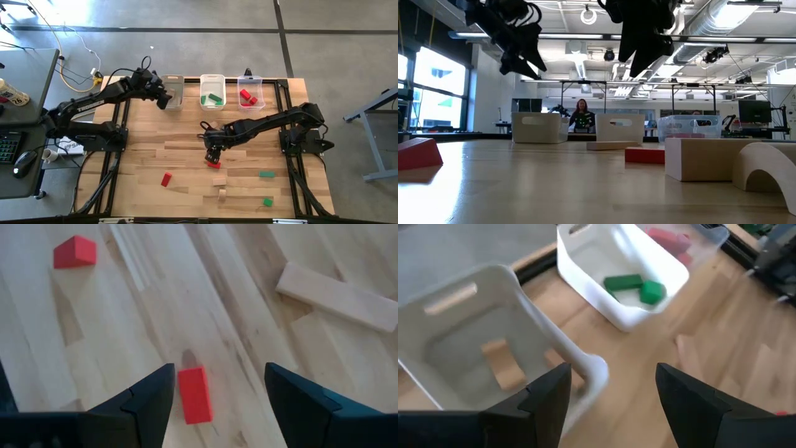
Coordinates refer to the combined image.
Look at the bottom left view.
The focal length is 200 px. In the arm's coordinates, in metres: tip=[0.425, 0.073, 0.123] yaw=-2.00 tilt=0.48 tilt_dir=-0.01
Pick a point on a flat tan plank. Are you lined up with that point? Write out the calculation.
Flat tan plank: at (339, 297)
Going straight down, the gripper lands at: (234, 360)
Gap right in the picture ≈ 0.110 m
Gap up in the picture ≈ 0.068 m
Picture right, in the arm's axes = (cos(yaw), sin(yaw)) = (cos(-2.00), sin(-2.00)) = (-0.416, -0.909)
Picture up, in the arm's axes = (-sin(yaw), cos(yaw)) = (0.909, -0.416)
Move = gap right · picture right + gap up · picture up = 0.110 · (-0.416, -0.909) + 0.068 · (0.909, -0.416) = (0.016, -0.128) m
Target = tip + move = (0.425, 0.073) + (0.016, -0.128) = (0.441, -0.055) m
Distance to move = √(0.016² + (-0.128)²) = 0.129 m
Lined up (within 0.02 m)? 0.129 ≥ 0.02, so no
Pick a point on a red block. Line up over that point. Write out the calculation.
Red block: at (194, 393)
Going straight down, the gripper lands at: (234, 360)
Gap right in the picture ≈ -0.044 m
Gap up in the picture ≈ -0.037 m
Picture right, in the arm's axes = (cos(yaw), sin(yaw)) = (cos(-2.00), sin(-2.00)) = (-0.416, -0.909)
Picture up, in the arm's axes = (-sin(yaw), cos(yaw)) = (0.909, -0.416)
Move = gap right · picture right + gap up · picture up = -0.044 · (-0.416, -0.909) + (-0.037) · (0.909, -0.416) = (-0.015, 0.055) m
Target = tip + move = (0.425, 0.073) + (-0.015, 0.055) = (0.410, 0.128) m
Distance to move = √((-0.015)² + 0.055²) = 0.057 m
Already lined up (within 0.02 m)? 0.057 ≥ 0.02, so no
